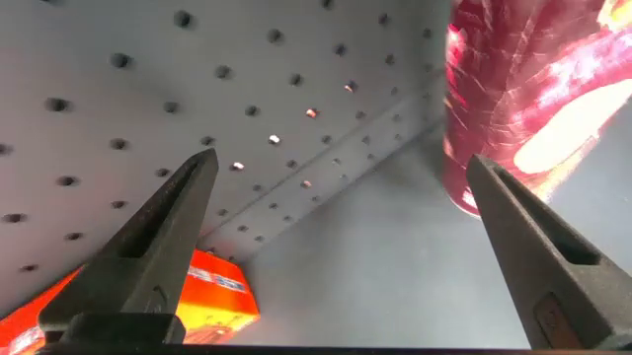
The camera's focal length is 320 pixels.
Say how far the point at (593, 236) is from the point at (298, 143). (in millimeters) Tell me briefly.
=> Around 187 millimeters, point to point.
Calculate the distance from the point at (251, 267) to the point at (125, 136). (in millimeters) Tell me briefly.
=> Best guess: 139 millimeters.
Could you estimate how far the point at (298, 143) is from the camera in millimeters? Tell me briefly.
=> Maybe 187 millimeters.
